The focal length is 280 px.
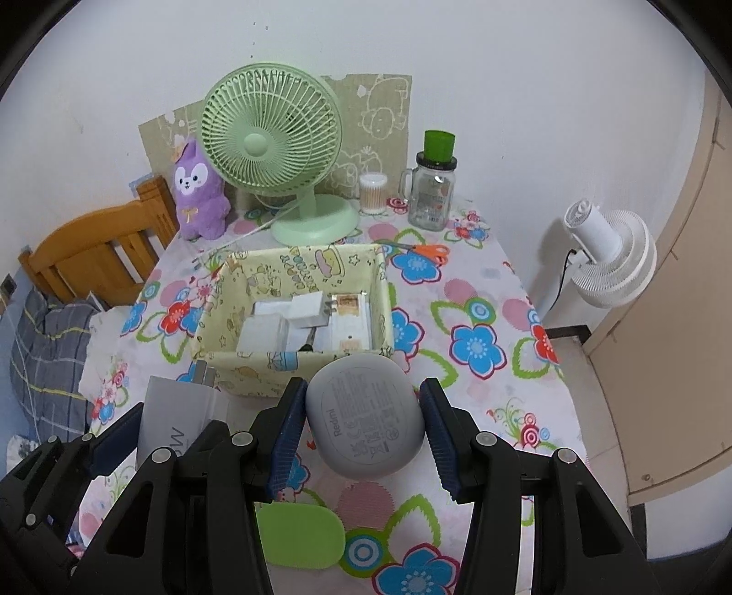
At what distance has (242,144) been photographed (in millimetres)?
299

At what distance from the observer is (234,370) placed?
0.797 ft

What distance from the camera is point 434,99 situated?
430mm

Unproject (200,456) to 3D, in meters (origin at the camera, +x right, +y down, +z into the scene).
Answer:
(-0.052, 0.045, 0.069)

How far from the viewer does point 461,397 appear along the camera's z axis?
31.0cm

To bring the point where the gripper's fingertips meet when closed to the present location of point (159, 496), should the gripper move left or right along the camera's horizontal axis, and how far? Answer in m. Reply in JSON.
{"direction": "left", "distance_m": 0.053}

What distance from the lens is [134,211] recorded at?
502 mm

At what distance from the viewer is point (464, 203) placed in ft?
1.943

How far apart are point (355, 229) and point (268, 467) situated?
1.631 ft

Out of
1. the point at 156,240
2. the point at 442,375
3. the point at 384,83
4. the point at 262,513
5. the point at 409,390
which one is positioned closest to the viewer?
the point at 409,390

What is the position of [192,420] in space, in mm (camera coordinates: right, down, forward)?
(-84, 52, 112)

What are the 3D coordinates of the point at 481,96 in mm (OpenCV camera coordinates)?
(243, -447, 416)

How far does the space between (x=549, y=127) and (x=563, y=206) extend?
0.252 meters

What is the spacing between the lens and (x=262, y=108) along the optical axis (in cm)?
25.8

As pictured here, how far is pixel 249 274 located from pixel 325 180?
33.4 cm

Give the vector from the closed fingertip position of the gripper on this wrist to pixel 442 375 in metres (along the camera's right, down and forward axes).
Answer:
(0.095, 0.039, 0.200)

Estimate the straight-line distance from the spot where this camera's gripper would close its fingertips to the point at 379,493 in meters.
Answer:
0.188

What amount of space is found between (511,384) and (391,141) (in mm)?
503

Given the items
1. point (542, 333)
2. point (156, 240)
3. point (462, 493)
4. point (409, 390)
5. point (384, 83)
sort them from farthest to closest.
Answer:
point (156, 240), point (384, 83), point (542, 333), point (409, 390), point (462, 493)

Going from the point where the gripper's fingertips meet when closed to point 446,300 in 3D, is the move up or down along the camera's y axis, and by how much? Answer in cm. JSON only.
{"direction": "up", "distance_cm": 5.6}

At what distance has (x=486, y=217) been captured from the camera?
660mm

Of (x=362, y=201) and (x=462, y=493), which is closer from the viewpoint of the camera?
(x=462, y=493)

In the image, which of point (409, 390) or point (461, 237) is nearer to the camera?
point (409, 390)

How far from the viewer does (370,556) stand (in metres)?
0.201

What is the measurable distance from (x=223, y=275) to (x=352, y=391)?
0.892 ft

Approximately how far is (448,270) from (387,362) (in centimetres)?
36.7

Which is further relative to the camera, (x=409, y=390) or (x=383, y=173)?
(x=383, y=173)
